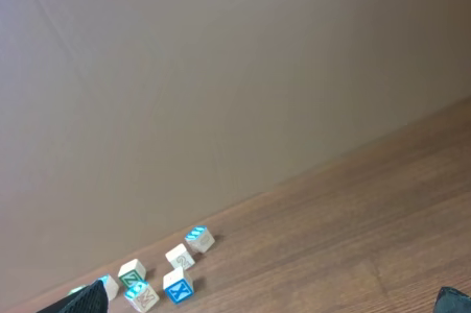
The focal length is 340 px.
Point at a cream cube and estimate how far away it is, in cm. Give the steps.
Position in the image: (142, 297)
Edges: (132, 286), (151, 306)
Apparent size = √((151 - 132)² + (306 - 286)²) = 28 px
True size ≈ 3.8 cm
Depth = focal length · true size / apparent size = 340 · 3.8 / 28 = 46.1 cm
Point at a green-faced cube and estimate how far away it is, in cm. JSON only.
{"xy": [133, 271], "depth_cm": 53.9}
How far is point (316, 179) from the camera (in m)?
0.59
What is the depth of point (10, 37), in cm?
51.7
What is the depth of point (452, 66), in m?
0.60
